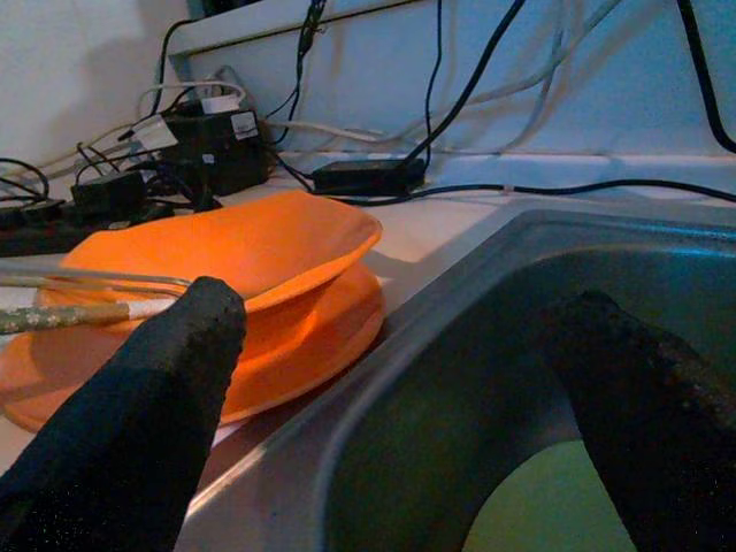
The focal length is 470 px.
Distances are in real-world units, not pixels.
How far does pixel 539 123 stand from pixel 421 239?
16.8cm

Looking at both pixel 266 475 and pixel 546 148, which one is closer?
pixel 266 475

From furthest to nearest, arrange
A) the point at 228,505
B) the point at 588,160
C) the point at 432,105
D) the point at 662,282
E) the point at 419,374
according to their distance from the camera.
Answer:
the point at 432,105 → the point at 588,160 → the point at 662,282 → the point at 419,374 → the point at 228,505

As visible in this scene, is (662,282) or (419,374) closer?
(419,374)

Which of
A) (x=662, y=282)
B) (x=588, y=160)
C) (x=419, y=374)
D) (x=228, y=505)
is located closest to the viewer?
(x=228, y=505)

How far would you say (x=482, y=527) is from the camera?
322 millimetres

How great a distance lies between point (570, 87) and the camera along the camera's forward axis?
1.334ft

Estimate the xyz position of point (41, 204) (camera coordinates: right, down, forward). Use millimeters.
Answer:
(-387, -79, 560)

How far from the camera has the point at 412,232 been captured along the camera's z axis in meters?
0.42

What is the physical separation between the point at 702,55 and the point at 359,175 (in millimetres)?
329

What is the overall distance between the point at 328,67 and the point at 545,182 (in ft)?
1.00

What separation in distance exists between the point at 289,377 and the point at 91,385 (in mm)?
163

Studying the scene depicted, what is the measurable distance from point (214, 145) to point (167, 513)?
61.7 cm

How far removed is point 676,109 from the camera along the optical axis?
0.36 meters

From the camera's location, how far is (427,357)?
0.885 feet

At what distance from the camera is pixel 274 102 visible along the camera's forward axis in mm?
671

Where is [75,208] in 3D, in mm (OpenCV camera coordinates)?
(-326, -69, 527)

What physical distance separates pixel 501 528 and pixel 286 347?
0.20 m

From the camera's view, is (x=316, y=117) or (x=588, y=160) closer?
(x=588, y=160)

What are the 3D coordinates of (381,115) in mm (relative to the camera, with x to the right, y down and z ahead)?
(24, -185, 553)

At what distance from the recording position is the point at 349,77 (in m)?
0.56

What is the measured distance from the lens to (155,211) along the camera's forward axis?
526 millimetres

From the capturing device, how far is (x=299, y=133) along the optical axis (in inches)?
25.91
